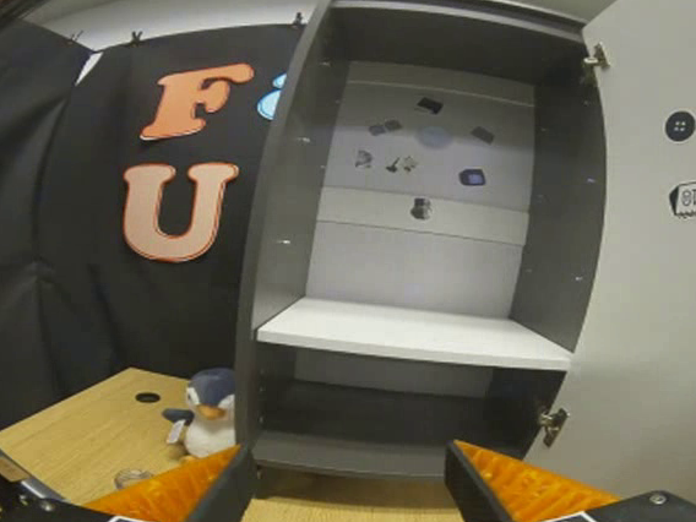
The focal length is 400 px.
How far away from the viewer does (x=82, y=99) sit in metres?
0.93

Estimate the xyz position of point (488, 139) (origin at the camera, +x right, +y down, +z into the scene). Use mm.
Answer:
(279, -285, 721)

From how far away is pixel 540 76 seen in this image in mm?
645

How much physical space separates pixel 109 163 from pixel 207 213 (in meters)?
0.38

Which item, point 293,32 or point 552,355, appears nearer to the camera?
point 552,355

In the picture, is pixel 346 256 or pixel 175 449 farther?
pixel 346 256

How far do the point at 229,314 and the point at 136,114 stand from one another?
0.69m

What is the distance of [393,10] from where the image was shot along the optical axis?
1.641 feet

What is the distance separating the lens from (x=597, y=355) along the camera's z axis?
350 millimetres

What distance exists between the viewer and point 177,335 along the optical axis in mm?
918

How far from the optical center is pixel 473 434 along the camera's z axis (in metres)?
0.56

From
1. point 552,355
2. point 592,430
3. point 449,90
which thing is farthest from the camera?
point 449,90

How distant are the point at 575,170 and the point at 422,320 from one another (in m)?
0.36

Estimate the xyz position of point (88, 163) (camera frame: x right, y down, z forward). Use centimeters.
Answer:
(-74.4, -34.4, 92.6)

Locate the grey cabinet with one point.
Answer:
[407, 330]

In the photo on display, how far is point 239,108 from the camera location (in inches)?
35.17

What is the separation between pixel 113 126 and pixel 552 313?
1180 millimetres

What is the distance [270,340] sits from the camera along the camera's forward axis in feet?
1.48
